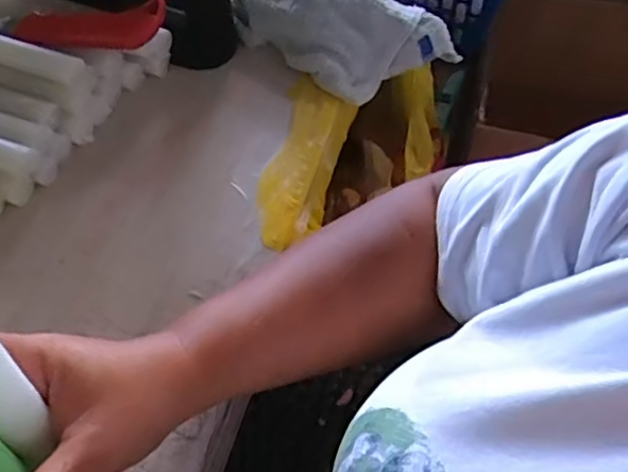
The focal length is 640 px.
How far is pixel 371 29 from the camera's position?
20.87 inches

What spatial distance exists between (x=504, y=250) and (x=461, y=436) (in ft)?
0.29

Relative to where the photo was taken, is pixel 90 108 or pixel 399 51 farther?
pixel 399 51

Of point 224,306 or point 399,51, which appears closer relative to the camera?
point 224,306

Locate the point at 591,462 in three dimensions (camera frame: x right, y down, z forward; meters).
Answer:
(0.084, 0.068, 0.208)

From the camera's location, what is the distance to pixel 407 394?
283 millimetres

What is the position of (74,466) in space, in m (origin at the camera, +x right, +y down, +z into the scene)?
(-0.095, 0.090, 0.255)

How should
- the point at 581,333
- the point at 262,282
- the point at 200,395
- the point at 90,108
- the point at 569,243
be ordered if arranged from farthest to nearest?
the point at 90,108 → the point at 262,282 → the point at 200,395 → the point at 569,243 → the point at 581,333

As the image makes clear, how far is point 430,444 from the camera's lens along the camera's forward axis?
0.25 metres

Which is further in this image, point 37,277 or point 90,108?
point 90,108

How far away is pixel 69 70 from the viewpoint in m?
0.46

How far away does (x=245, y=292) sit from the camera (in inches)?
13.53

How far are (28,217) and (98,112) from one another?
3.97 inches

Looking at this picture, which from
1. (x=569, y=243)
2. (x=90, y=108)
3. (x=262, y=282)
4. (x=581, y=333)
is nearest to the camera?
(x=581, y=333)

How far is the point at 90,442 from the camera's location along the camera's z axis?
0.26 meters

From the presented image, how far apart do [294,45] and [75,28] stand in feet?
0.58

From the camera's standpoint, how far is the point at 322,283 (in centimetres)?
34.6

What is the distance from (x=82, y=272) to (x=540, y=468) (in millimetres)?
314

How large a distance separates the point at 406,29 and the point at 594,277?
1.169 feet

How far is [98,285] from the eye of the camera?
1.387ft

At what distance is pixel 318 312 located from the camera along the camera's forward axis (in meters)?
0.34

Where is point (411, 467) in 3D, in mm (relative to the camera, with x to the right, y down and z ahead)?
(36, 86, 252)

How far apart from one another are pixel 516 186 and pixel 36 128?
332mm
